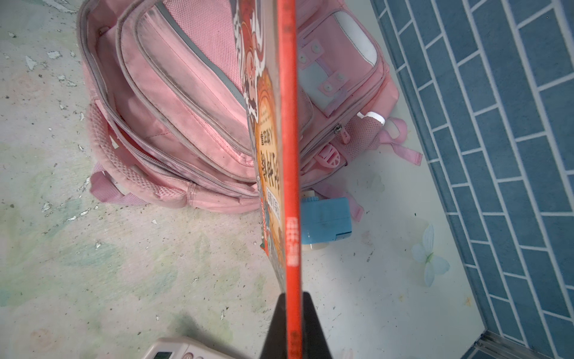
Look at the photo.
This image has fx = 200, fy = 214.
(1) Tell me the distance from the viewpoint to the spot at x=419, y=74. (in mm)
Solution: roughly 444 millimeters
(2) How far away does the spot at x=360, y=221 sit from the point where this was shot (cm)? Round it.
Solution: roughly 38 centimeters
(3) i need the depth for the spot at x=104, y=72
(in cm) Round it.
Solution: roughly 22 centimeters
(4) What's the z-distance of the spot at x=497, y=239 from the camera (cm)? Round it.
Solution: roughly 41 centimeters
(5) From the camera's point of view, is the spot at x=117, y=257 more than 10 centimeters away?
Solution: yep
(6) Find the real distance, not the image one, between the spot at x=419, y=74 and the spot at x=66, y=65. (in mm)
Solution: roughly 601 millimeters
